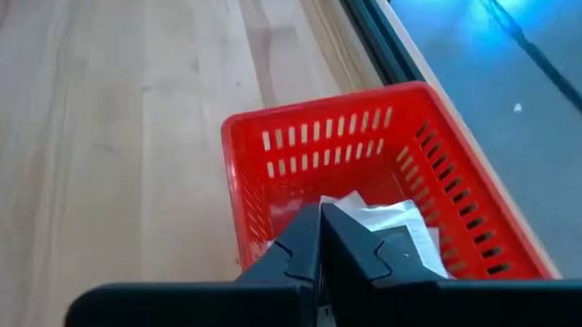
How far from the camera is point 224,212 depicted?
18.3cm

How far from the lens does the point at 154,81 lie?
23.5 cm

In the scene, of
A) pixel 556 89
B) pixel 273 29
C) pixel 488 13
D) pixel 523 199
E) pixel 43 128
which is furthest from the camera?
pixel 488 13

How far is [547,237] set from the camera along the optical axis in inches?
33.33

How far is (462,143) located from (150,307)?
14.3 cm

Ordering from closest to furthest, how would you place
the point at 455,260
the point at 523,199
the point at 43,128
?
the point at 455,260 → the point at 43,128 → the point at 523,199

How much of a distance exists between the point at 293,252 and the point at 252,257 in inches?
2.28

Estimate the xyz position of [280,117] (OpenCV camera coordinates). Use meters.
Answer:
(-0.005, -0.023, 0.151)

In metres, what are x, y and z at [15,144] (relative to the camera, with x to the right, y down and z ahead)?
(-0.185, -0.013, 0.207)

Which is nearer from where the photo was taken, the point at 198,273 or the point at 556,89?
the point at 198,273

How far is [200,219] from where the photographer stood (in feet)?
0.59

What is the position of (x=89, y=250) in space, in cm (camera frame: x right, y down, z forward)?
(-11.3, 4.9, 17.2)

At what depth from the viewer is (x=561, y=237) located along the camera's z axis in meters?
0.85

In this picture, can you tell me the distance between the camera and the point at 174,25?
0.27m

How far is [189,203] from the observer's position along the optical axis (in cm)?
18.6

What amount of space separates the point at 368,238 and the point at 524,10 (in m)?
1.79

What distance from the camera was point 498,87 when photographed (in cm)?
112.6

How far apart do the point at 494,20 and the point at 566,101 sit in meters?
0.47

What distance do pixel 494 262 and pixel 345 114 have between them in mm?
95

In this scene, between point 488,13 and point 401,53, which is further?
point 488,13

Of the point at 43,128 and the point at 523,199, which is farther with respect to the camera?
the point at 523,199

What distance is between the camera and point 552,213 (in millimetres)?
883

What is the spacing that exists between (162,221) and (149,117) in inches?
3.17
